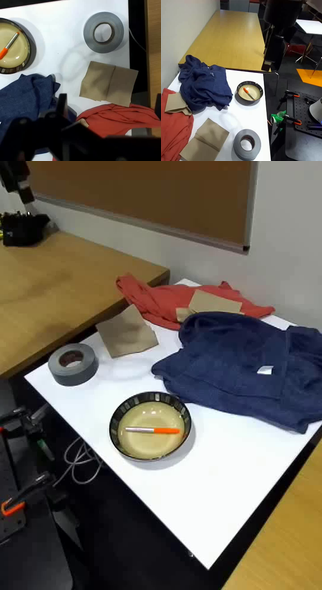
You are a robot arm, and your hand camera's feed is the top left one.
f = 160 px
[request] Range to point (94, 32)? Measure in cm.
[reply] It's 64.3 centimeters away.
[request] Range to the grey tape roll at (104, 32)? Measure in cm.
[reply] It's 64.8 centimeters away.
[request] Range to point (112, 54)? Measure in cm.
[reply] It's 67.9 centimeters away.
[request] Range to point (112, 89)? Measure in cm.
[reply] It's 74.2 centimeters away.
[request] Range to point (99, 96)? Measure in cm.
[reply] It's 74.8 centimeters away.
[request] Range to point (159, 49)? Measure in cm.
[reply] It's 67.5 centimeters away.
